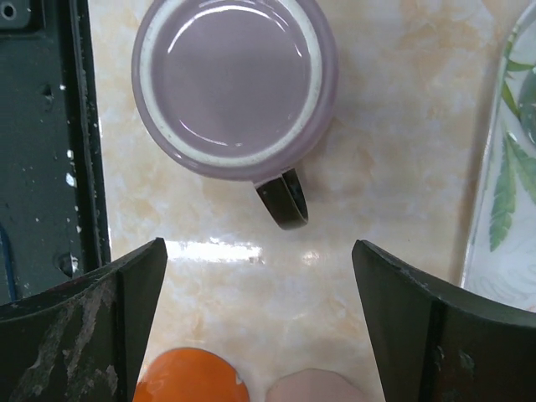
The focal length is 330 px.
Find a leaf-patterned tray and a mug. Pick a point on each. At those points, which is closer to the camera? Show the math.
Leaf-patterned tray: pixel (499, 267), depth ≈ 20.6 cm
Mug: pixel (235, 77), depth ≈ 12.3 cm
Compare the depths: 12.3 < 20.6
Closer: mug
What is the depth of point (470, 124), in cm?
19.5
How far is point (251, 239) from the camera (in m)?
0.227
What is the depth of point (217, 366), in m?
0.241
